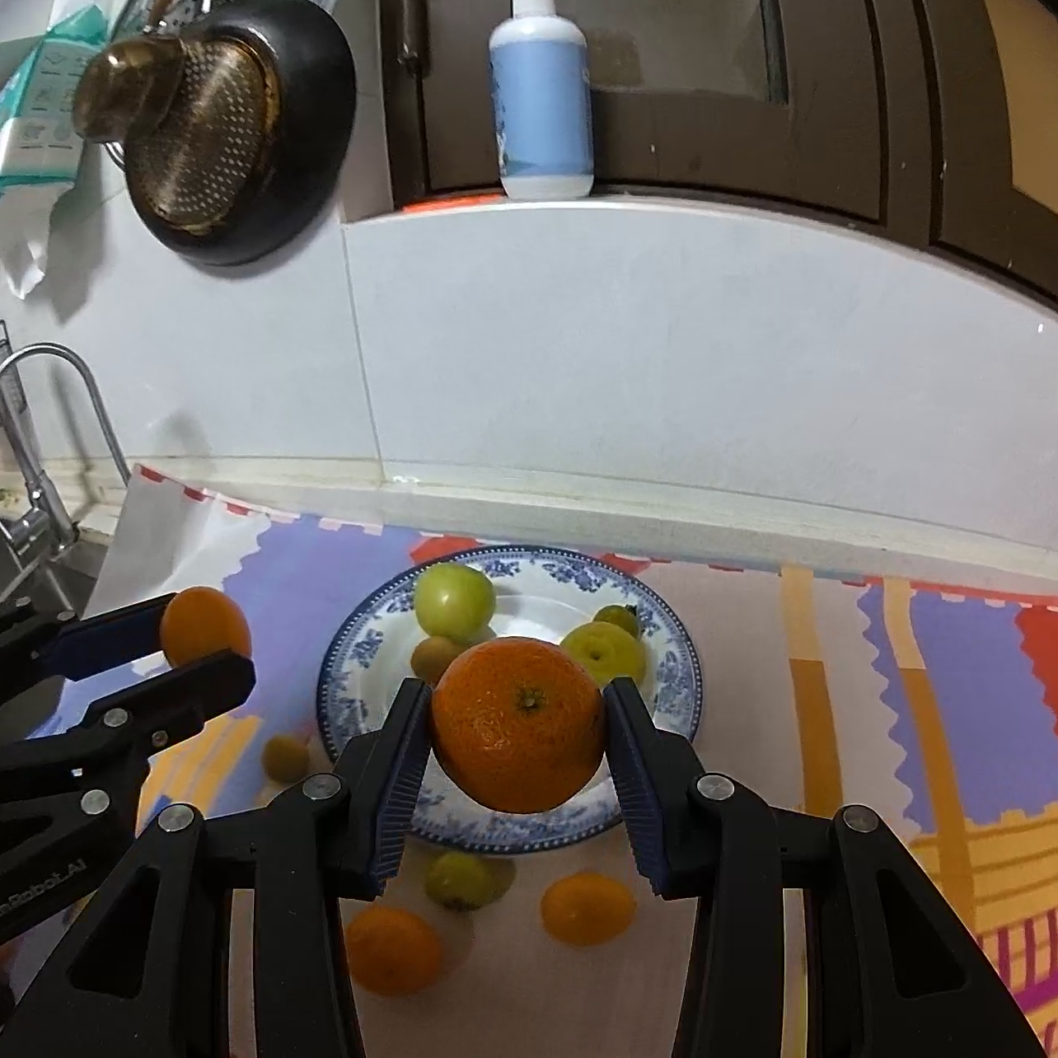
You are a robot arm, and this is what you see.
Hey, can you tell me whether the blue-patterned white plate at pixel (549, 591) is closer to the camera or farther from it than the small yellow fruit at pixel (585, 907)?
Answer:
farther
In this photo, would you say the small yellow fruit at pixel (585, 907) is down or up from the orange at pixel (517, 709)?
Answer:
down
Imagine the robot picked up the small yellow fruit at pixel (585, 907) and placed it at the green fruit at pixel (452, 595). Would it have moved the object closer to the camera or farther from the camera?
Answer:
farther
